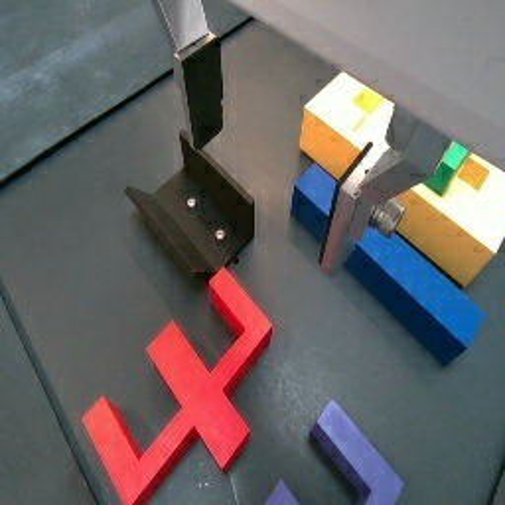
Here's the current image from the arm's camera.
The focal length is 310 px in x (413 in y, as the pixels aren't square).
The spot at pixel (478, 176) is 5 centimetres above the work surface.
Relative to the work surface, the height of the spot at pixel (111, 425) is 3 centimetres.
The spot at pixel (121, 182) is 0 centimetres above the work surface.
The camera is 29 centimetres above the work surface.
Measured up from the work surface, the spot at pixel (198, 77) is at 20 centimetres.
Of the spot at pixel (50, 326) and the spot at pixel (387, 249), the spot at pixel (387, 249) is higher.
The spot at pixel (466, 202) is 5 centimetres above the work surface.
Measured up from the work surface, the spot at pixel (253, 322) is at 3 centimetres.
